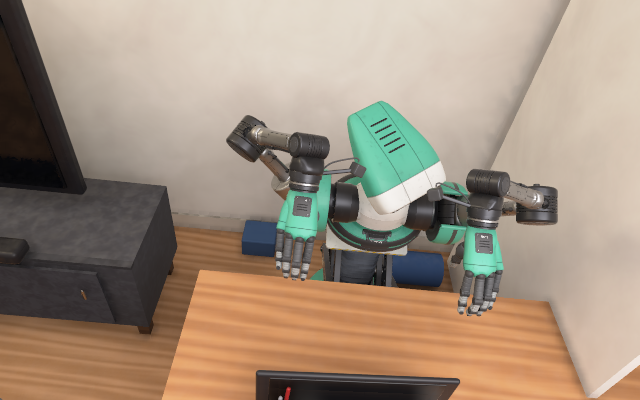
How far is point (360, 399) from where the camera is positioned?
101.8cm

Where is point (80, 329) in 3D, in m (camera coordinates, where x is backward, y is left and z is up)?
(-2.031, 1.100, -0.595)

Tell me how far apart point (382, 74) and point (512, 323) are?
42.79 inches

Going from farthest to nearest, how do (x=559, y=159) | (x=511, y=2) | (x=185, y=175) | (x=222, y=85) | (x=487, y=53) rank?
(x=185, y=175), (x=222, y=85), (x=487, y=53), (x=511, y=2), (x=559, y=159)

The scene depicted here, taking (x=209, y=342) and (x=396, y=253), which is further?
(x=396, y=253)

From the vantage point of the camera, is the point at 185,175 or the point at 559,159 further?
the point at 185,175

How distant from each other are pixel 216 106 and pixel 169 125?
0.263 metres

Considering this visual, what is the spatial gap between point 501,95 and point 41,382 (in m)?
2.295

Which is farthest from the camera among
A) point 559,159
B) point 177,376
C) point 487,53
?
point 487,53

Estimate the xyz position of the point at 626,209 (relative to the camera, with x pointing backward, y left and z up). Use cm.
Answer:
(-117.9, -81.7, -2.5)

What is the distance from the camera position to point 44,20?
5.775 feet

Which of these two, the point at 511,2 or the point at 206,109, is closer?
the point at 511,2

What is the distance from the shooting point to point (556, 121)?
155.3cm

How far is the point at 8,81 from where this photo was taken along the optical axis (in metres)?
1.383

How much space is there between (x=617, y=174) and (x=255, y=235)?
167.5cm

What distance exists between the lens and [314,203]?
858 millimetres

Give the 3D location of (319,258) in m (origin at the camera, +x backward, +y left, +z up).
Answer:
(-2.475, 0.003, -0.327)

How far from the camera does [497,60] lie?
180.5cm

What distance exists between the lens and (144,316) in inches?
73.88

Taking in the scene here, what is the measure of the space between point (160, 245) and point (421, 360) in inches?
49.31

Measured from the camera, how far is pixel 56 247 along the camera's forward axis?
1679 mm

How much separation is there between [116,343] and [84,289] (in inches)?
16.01

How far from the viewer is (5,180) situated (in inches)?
65.87
